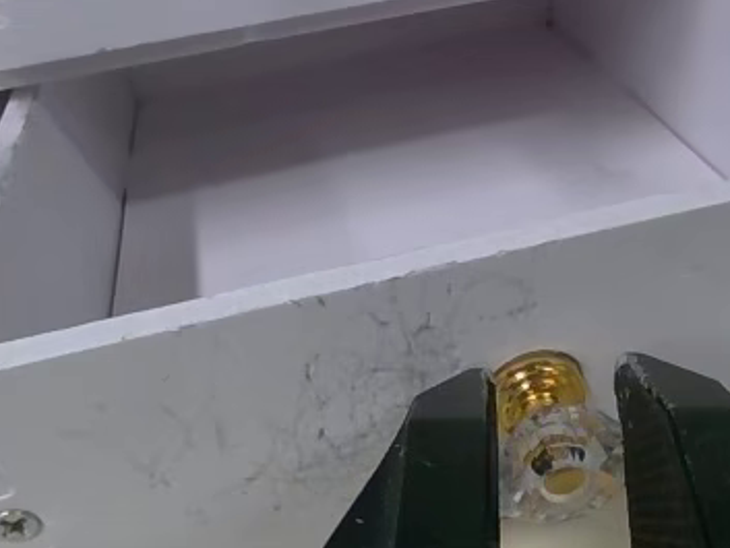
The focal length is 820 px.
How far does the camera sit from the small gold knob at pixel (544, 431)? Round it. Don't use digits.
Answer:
Four inches
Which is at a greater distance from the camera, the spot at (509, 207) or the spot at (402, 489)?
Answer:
The spot at (509, 207)
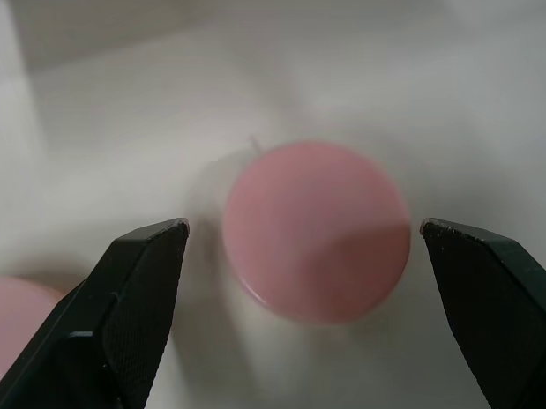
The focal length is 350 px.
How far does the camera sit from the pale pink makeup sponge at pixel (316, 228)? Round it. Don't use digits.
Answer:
Four inches
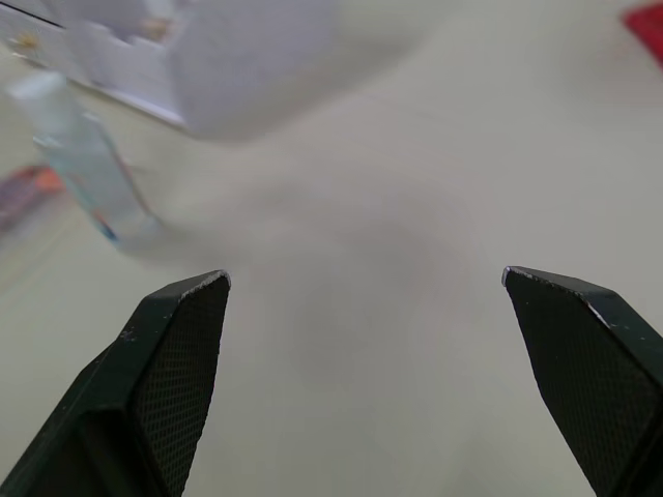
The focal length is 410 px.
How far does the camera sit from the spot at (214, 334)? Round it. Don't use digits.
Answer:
Four inches
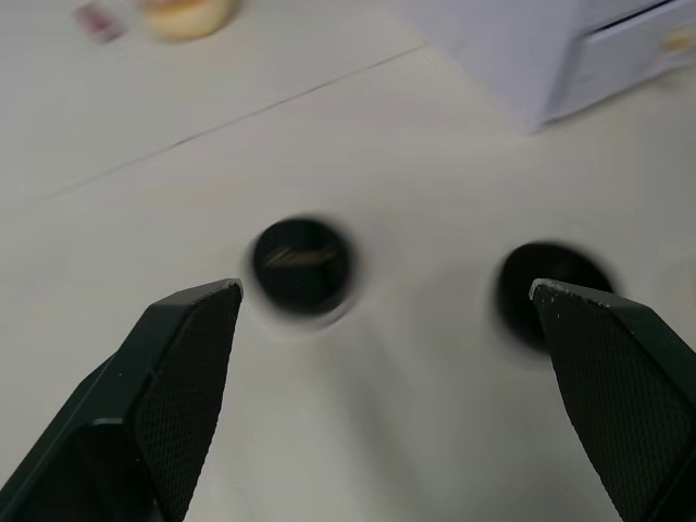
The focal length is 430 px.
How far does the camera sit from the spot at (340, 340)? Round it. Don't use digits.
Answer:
Eight inches
